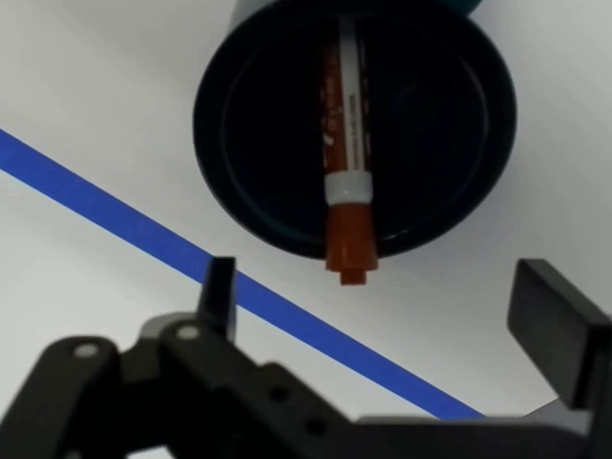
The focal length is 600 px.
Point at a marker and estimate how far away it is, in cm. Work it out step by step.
Location: (347, 118)
Opposite edges: (323, 151), (367, 150)
Span in the image = sqrt((367 - 323)^2 + (151 - 150)^2) = 44 px
True span ≈ 1.5 cm
Depth = focal length * true span / span in the image = 600 * 1.5 / 44 = 20.5 cm
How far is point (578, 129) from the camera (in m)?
0.29
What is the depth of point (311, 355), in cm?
41.1
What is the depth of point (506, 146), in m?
0.19
